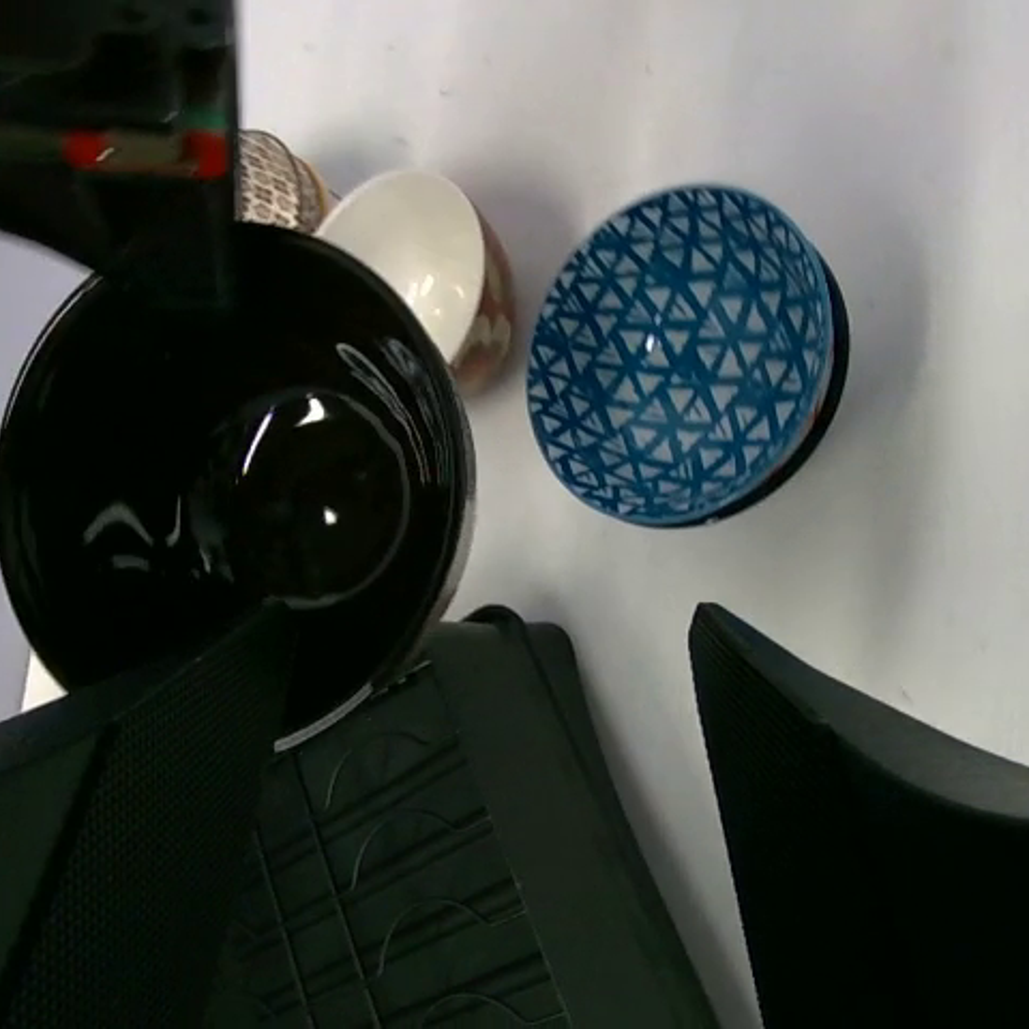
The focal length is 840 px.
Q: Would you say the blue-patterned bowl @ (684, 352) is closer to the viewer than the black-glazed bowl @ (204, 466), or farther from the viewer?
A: farther
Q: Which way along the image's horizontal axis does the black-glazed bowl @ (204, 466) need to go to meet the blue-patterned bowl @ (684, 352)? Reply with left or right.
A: right
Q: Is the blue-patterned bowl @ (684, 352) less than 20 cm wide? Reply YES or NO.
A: YES.
